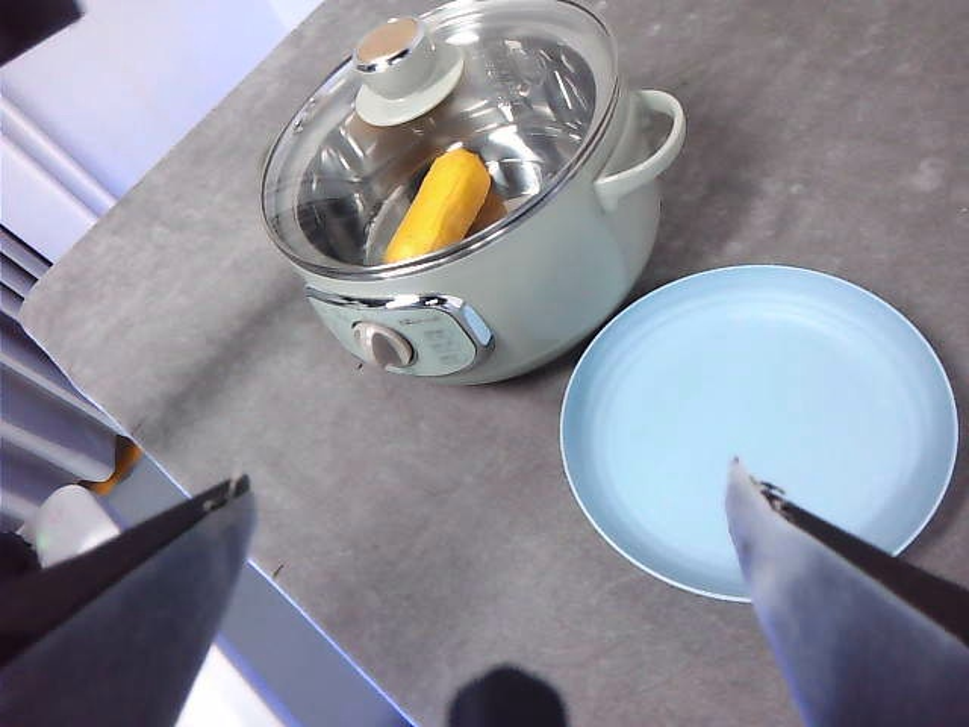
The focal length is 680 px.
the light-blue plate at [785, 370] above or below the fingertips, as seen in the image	Above.
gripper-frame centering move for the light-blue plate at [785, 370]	Right by 16.6 centimetres, down by 7.5 centimetres.
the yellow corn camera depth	46.2 centimetres.
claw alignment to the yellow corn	Left by 2.9 centimetres, up by 1.2 centimetres.
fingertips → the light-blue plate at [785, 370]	30.9 centimetres.
